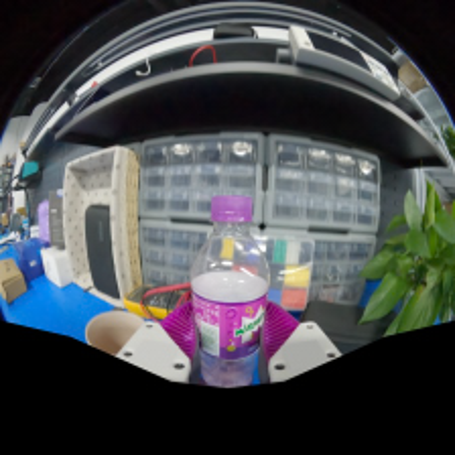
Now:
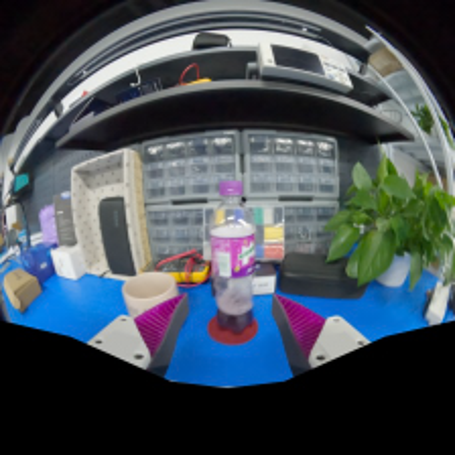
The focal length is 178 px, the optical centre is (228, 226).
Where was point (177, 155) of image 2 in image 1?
[183, 160]
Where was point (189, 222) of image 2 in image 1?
[190, 247]
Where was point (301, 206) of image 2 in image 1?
[334, 240]
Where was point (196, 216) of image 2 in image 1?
[199, 241]
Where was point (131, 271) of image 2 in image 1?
[115, 293]
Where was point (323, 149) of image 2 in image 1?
[365, 169]
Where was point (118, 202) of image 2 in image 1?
[104, 211]
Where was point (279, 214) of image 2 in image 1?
[307, 251]
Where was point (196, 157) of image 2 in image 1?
[205, 164]
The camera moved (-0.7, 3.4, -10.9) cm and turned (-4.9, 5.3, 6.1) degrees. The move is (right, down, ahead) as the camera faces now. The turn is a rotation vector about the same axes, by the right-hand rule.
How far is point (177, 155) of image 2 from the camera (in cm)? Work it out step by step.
Match in image 1: (183, 160)
Lens distortion: too large to triangulate
Estimated depth ≈ 43.0 cm
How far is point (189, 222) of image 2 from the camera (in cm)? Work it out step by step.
Match in image 1: (190, 247)
Lens distortion: small
Without the rotation = (190, 247) rotated by (4.9, -5.3, -6.1) degrees = (174, 237)
Shift in x = 174 − 189 = -15 px
Pixels from centre = 174 − 228 = -54 px
Depth = (focal length × move right − pixels from centre × move ahead) ÷ shift = (178 × (-0.7) − (-54) × (-10.9)) ÷ (-15) = (-124.6 − 588.6) ÷ (-15) = -713.2 ÷ (-15) = 47.5 cm
